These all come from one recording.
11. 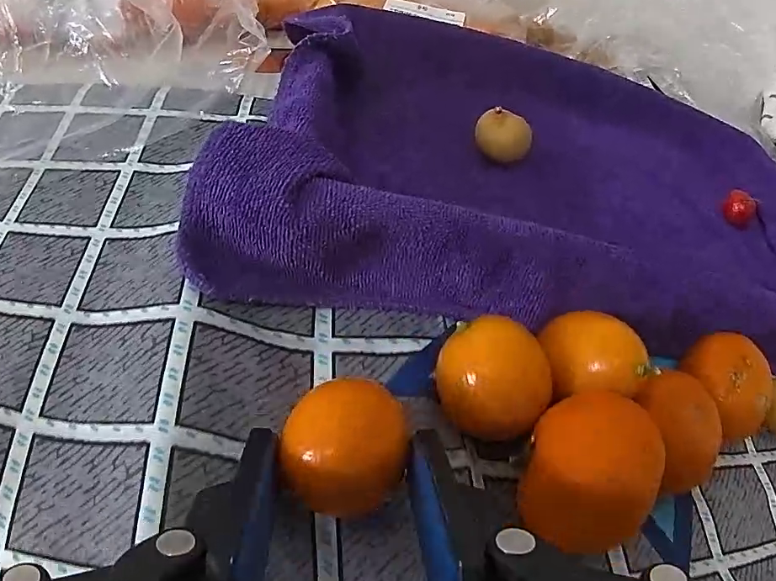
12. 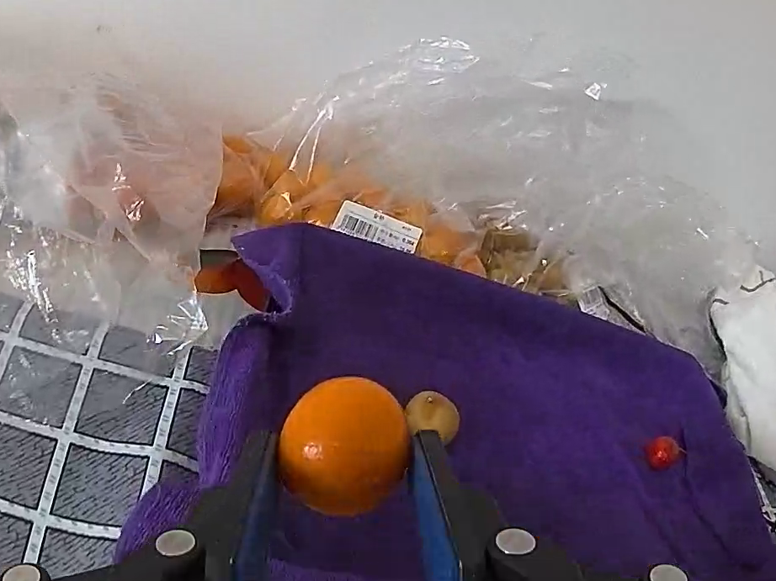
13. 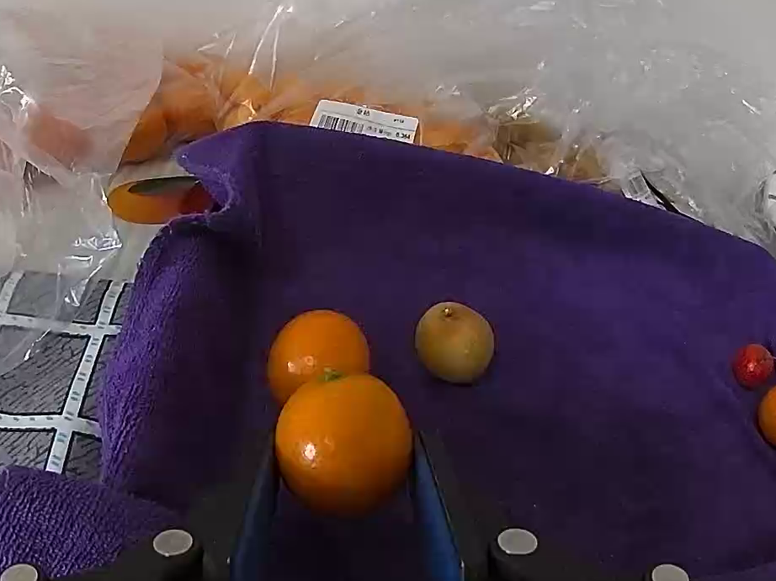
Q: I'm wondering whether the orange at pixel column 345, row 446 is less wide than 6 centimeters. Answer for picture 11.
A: Yes
